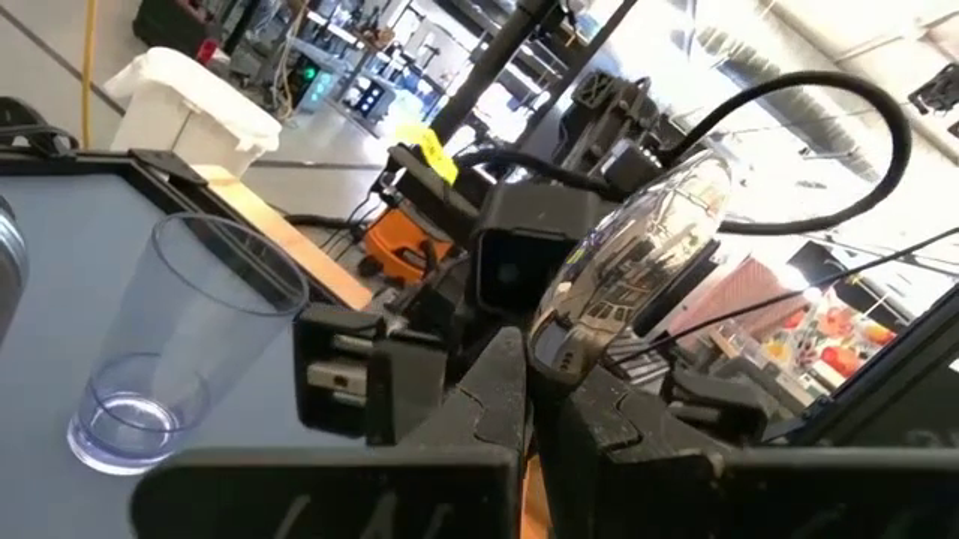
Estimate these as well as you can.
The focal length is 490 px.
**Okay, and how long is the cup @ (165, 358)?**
about 16.5 cm

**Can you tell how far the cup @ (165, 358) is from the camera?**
about 25.2 cm

